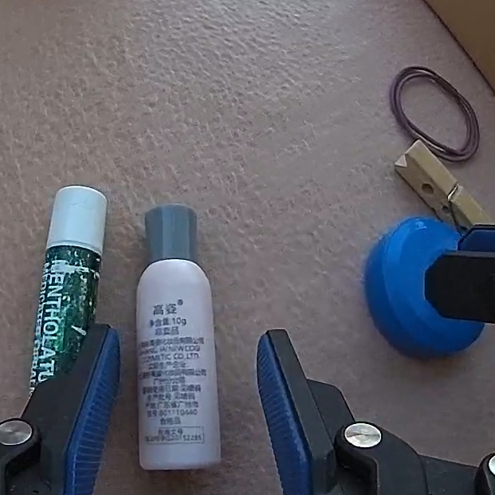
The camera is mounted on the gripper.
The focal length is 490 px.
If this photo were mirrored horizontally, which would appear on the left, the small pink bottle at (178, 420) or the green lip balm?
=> The small pink bottle.
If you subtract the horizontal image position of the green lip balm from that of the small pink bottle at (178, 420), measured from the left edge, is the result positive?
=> Yes.
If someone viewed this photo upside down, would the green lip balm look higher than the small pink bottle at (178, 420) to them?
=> No.
